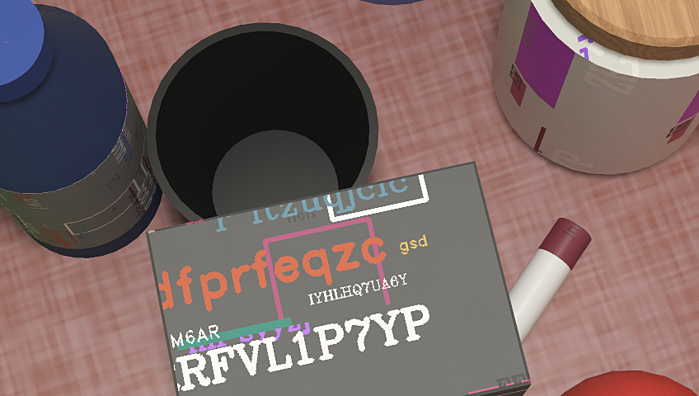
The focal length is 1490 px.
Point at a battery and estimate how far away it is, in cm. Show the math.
Position in the image: (546, 273)
Edge pixels: (525, 267), (558, 289)
Size in pixels = sqrt((558 - 525)^2 + (289 - 267)^2) = 40 px
Real size: about 1.4 cm
Depth = focal length * real size / size in pixels = 1490 * 1.4 / 40 = 52.1 cm
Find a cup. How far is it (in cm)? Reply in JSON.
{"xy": [260, 121], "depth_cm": 55.1}
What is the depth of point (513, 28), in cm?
49.5
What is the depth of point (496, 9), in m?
0.57
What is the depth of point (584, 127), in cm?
50.6
